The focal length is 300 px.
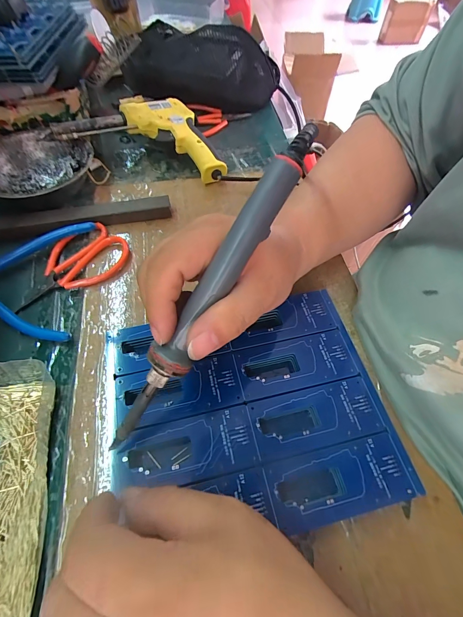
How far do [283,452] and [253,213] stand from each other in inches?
6.13

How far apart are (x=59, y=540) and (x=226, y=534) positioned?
0.13 meters

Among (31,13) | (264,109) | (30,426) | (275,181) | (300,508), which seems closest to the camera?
(275,181)

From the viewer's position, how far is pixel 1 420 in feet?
0.73

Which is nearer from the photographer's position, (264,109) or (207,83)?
(207,83)

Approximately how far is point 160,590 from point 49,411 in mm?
167

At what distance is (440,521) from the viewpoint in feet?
0.66

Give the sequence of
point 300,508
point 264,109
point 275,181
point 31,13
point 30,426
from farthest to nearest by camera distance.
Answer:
point 264,109 > point 31,13 > point 30,426 > point 300,508 > point 275,181

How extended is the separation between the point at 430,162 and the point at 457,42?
3.16 inches

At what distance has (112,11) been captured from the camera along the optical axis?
1.725ft

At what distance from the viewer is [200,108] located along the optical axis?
457 millimetres

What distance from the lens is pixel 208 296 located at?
0.17 meters

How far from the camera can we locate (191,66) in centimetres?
43.1

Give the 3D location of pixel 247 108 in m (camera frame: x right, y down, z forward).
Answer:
(0.024, -0.300, 0.457)

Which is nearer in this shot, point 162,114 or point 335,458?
point 335,458

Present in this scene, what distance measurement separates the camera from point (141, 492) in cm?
16.1

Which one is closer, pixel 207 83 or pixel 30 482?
pixel 30 482

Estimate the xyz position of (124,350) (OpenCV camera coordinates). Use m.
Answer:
(-0.085, 0.034, 0.243)

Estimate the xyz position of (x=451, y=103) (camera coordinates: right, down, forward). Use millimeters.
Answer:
(168, -157, 233)

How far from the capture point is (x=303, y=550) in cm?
19.1

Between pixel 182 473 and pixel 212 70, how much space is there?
1.633ft

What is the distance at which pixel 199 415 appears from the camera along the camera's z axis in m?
0.22

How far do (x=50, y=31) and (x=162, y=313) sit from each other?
40.1cm
